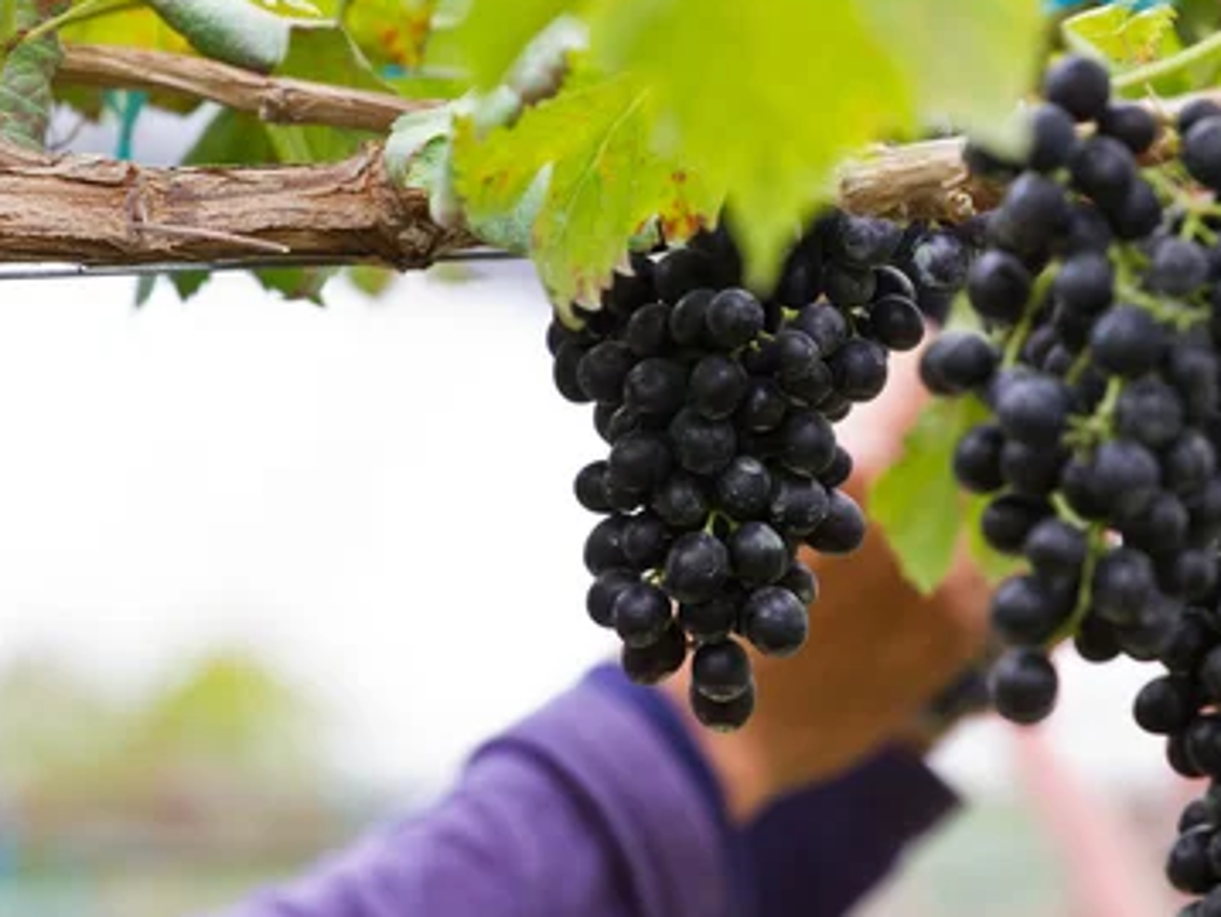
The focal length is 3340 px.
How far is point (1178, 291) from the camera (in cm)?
86.7
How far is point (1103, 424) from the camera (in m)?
0.859
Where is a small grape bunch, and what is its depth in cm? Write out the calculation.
Pixel: (731, 441)
Edge pixels: (649, 680), (827, 216)
Size in the image = sqrt((827 - 649)^2 + (680 - 216)^2) = 497 px
True size: about 15.5 cm
Depth = focal length * true size / size in the image = 3340 * 15.5 / 497 = 104.2 cm
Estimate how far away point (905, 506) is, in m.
0.926
